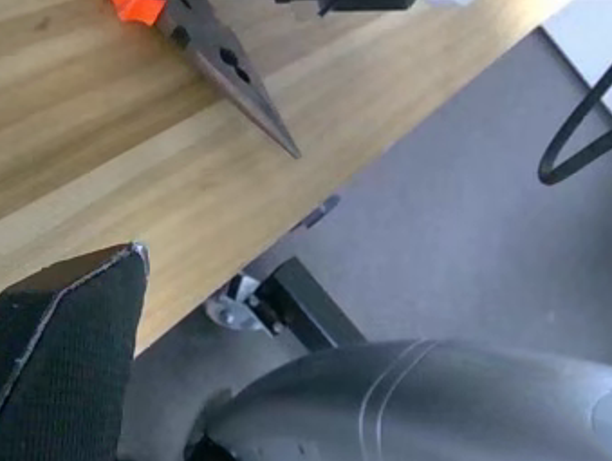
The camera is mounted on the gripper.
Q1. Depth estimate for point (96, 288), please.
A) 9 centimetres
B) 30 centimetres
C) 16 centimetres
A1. A

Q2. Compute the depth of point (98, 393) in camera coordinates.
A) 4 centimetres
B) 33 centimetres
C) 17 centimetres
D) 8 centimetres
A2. D

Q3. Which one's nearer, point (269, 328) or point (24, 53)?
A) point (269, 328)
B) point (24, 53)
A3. B

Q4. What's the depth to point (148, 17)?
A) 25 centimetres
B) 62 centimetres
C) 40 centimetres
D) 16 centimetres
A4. A

